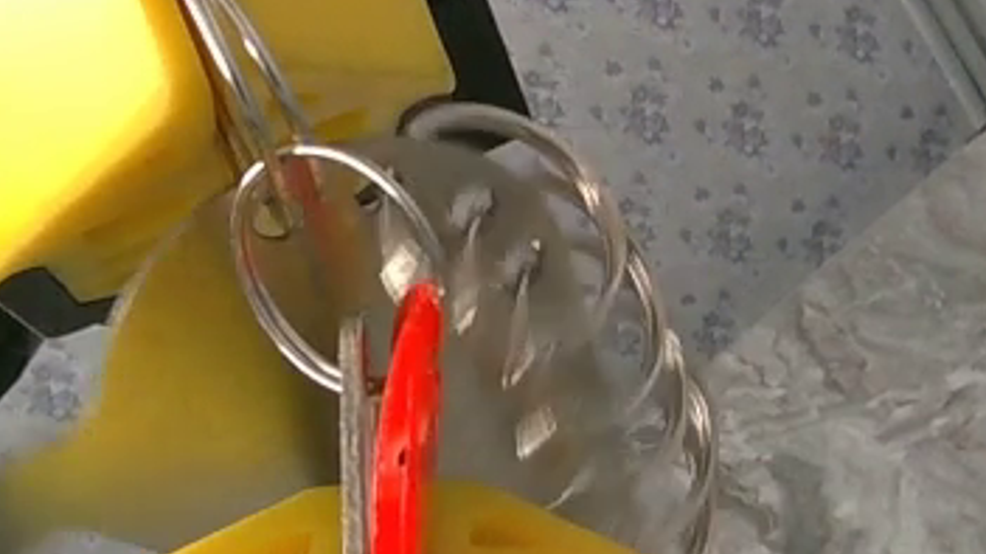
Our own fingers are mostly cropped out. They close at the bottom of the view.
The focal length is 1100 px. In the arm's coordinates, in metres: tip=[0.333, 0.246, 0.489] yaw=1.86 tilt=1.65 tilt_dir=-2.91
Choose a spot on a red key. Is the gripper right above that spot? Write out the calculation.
Red key: pixel (403, 409)
Where the gripper would land: (386, 543)
Error right in the image ≈ 0.012 m
Error up in the image ≈ -0.008 m, after correcting for the viewing angle (in raw pixels, the point is above the landing spot)
Image right, in the arm's axes = (cos(yaw), sin(yaw)) = (cos(1.86), sin(1.86)) = (-0.285, 0.958)
Image up, in the arm's axes = (-sin(yaw), cos(yaw)) = (-0.958, -0.285)
Move = error right × image right + error up × image up = 0.012 × (-0.285, 0.958) + (-0.008) × (-0.958, -0.285) = (0.004, 0.014) m
Target = tip + move = (0.333, 0.246) + (0.004, 0.014) = (0.337, 0.260) m
Distance to move = √(0.004² + 0.014²) = 0.015 m
Lined up (within 0.02 m)? 0.015 < 0.02, so yes
